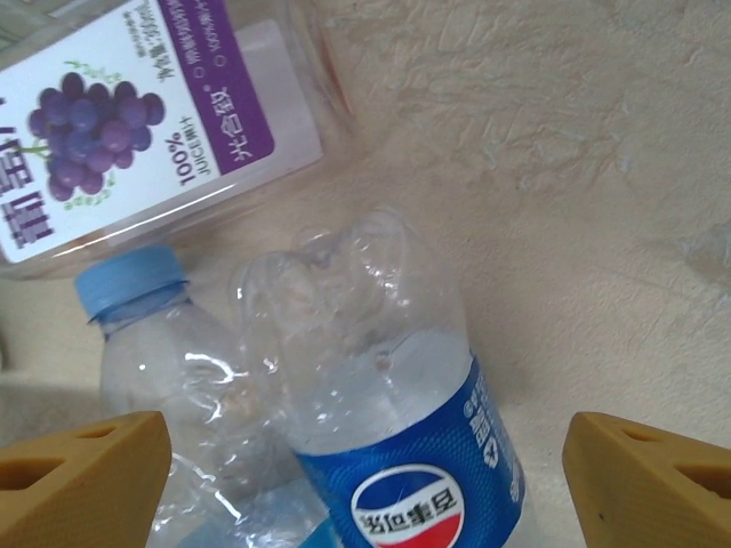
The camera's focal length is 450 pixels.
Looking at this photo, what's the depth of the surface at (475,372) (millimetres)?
The surface at (475,372) is at a depth of 114 millimetres.
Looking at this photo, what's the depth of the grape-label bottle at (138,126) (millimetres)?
The grape-label bottle at (138,126) is at a depth of 123 millimetres.
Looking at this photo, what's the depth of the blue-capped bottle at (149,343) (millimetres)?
The blue-capped bottle at (149,343) is at a depth of 138 millimetres.
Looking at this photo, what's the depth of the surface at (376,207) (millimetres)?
The surface at (376,207) is at a depth of 154 millimetres.
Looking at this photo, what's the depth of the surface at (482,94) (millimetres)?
The surface at (482,94) is at a depth of 143 millimetres.
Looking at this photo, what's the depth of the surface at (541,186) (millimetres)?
The surface at (541,186) is at a depth of 143 millimetres.
